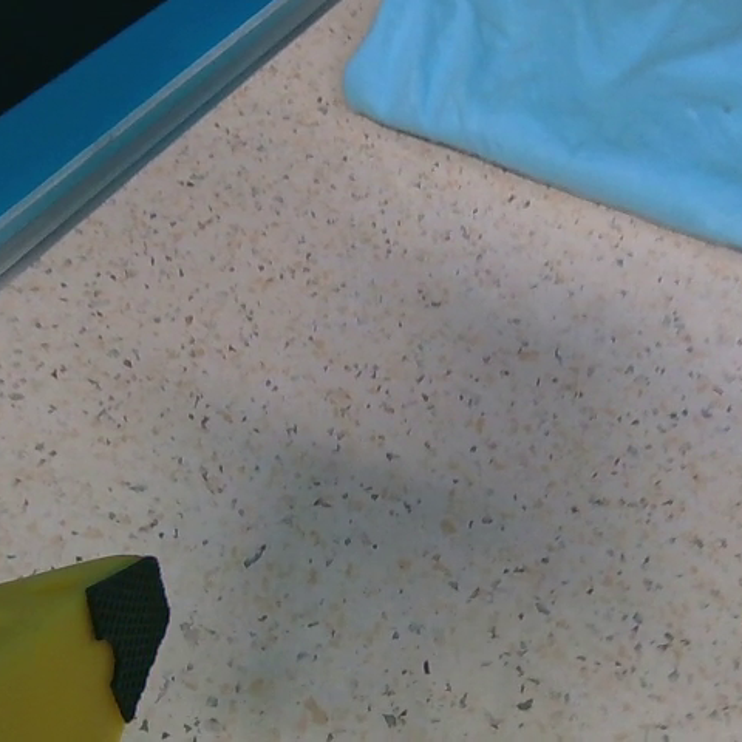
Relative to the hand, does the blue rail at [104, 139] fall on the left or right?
left

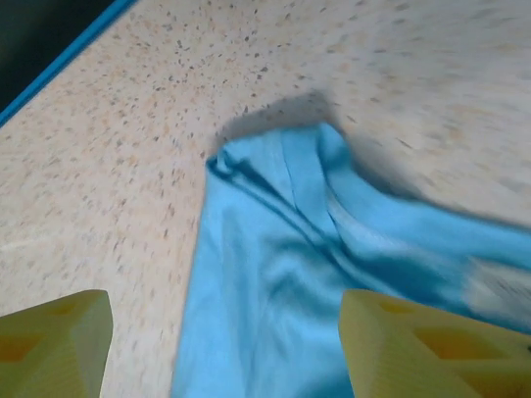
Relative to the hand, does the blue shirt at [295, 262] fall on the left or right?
right

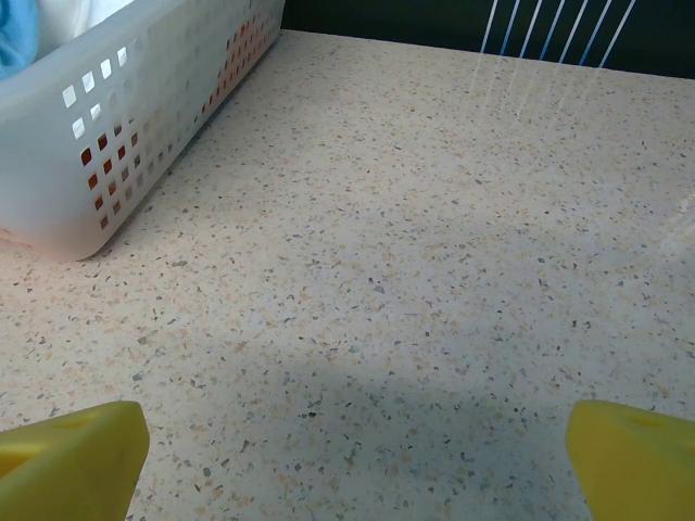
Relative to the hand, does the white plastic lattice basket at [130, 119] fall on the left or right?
left

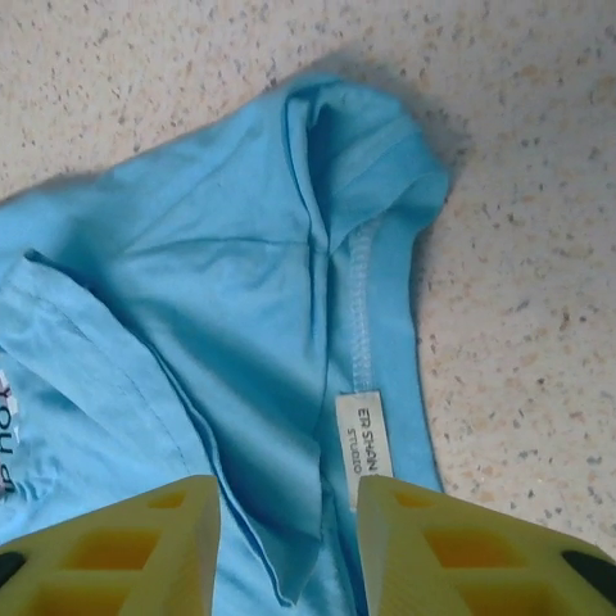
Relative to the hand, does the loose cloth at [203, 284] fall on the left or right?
left

